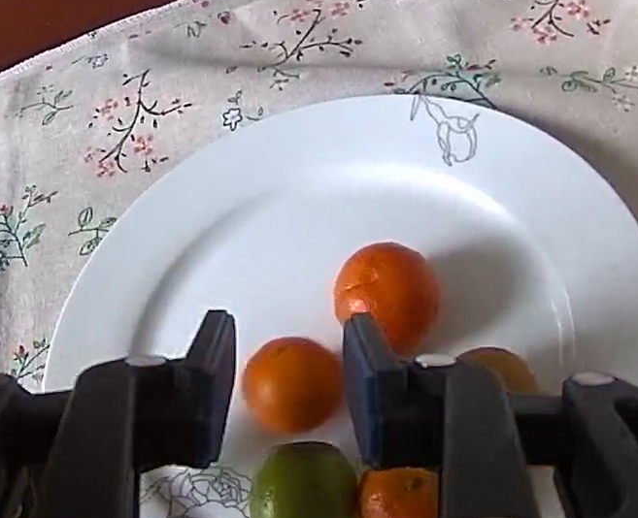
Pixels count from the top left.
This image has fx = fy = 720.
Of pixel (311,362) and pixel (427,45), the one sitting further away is pixel (427,45).
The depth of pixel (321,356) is twenty-one centimetres.
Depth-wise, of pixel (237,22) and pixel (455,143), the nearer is pixel (455,143).
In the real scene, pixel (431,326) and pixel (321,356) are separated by three centimetres, point to point.
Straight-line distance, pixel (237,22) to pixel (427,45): ten centimetres.
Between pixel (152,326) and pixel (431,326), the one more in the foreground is pixel (431,326).
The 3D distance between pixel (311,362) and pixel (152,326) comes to seven centimetres.
